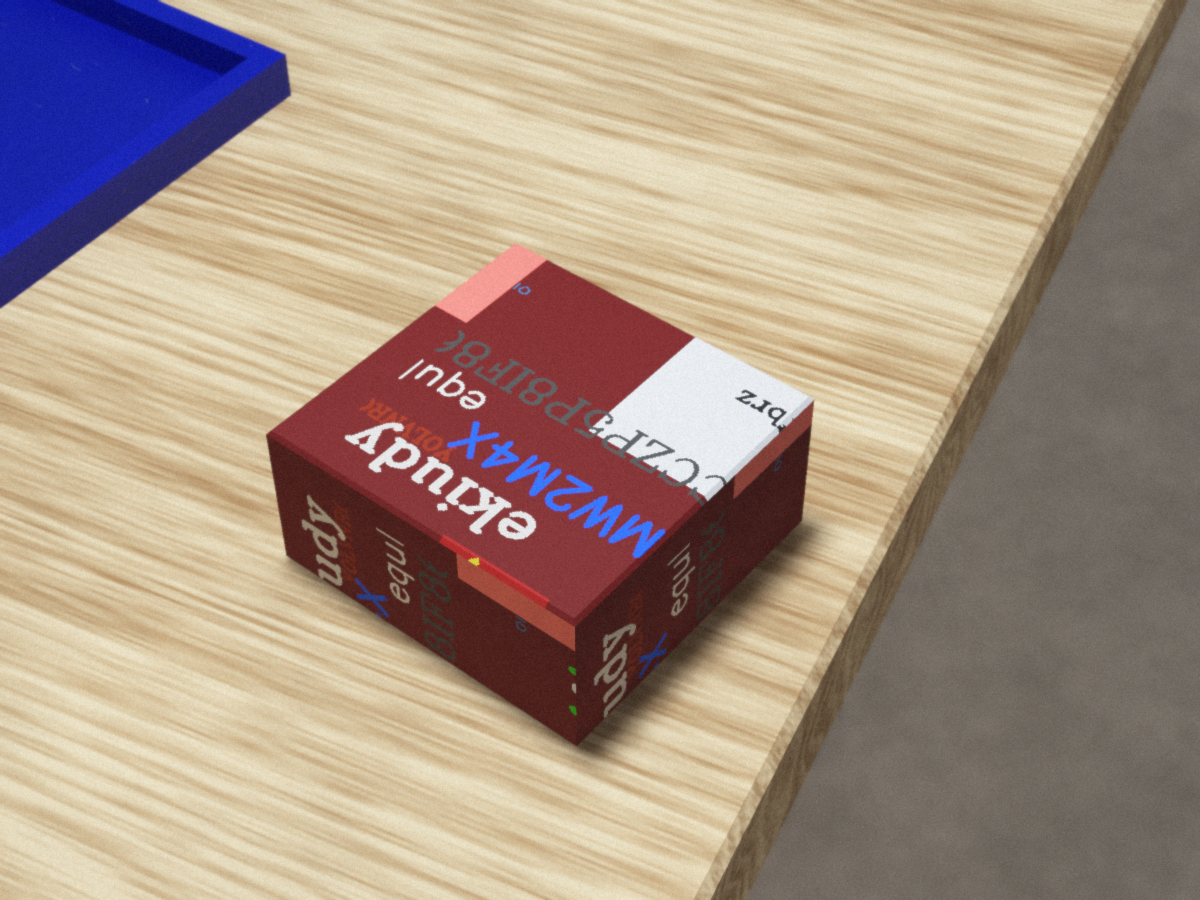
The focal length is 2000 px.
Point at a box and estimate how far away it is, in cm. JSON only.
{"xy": [543, 485], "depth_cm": 33.4}
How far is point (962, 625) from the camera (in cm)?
134.7
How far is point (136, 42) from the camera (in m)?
0.479
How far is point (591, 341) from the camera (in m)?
0.359
